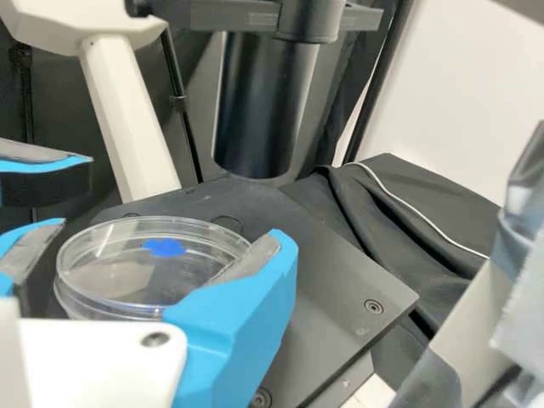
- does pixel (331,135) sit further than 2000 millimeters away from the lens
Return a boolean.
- false
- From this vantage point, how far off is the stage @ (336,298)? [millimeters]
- Approximately 244 millimeters.
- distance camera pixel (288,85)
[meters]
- It's about 0.171 meters away.
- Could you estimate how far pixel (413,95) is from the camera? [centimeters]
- I'd estimate 86.8 centimeters.
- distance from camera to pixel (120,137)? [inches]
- Estimated at 12.0 inches.
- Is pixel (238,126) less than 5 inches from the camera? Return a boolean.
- false
